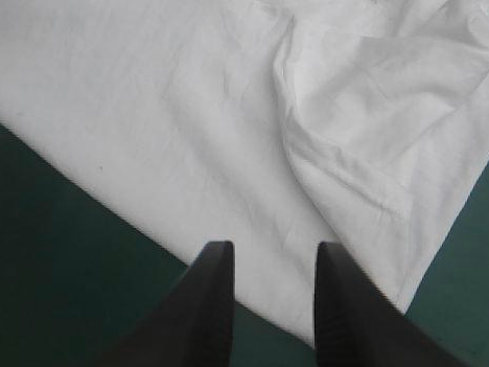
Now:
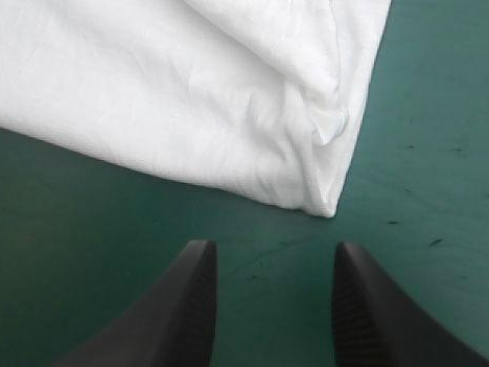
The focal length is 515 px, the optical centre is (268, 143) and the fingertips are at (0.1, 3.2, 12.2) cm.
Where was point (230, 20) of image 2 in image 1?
[330, 213]
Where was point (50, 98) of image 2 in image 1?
[178, 219]
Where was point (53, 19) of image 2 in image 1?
[192, 153]
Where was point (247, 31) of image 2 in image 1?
[341, 228]
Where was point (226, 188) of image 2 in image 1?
[296, 336]
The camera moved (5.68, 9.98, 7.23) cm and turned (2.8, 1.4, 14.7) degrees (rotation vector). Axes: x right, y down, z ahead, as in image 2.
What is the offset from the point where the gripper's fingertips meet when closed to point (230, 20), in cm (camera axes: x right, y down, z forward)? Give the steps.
Same point in image 1: (330, 213)
Lens distortion: small
Corrected for the turn = (330, 213) rotated by (-2.8, -1.4, -14.7) degrees = (337, 222)
Shift in y = 222 - 20 = 202 px
Pixels from centre = 222 - 143 = 79 px
Depth = (focal length * move down - pixels from centre * move ahead) / shift = (515 * 9.98 - 79 * 7.23) / 202 = (5139.7 - 571.17) / 202 = 4568.53 / 202 = 22.6 cm
Right of the camera = (x - centre x) * depth / focal length = (230 - 268) * 22.6 / 515 = -1.7 cm
Down from the camera = (y - centre y) * depth / focal length = (20 - 143) * 22.6 / 515 = -5.4 cm
From the fingertips = (right, down, depth) - fingertips = (-1.7, -5.4, 22.6) - (0.1, 3.2, 12.2) = (-1.8, -8.6, 10.4) cm
Would the fingertips close on that exact spot? no
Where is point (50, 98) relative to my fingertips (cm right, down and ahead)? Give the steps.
Same point in image 1: (178, 219)
Lens distortion: small
Corrected for the turn = (178, 219) rotated by (-2.8, -1.4, -14.7) degrees = (190, 267)
Shift in y = 267 - 98 = 169 px
Pixels from centre = 267 - 143 = 124 px
Depth = (focal length * move down - pixels from centre * move ahead) / shift = (515 * 9.98 - 124 * 7.23) / 169 = (5139.7 - 896.52) / 169 = 4243.18 / 169 = 25.1 cm
Right of the camera ~ -10.5 cm
Down from the camera ~ -2.1 cm
From the fingertips = (right, down, depth) - fingertips = (-10.5, -2.1, 25.1) - (0.1, 3.2, 12.2) = (-10.6, -5.3, 12.9) cm
Would the fingertips close on that exact spot? no
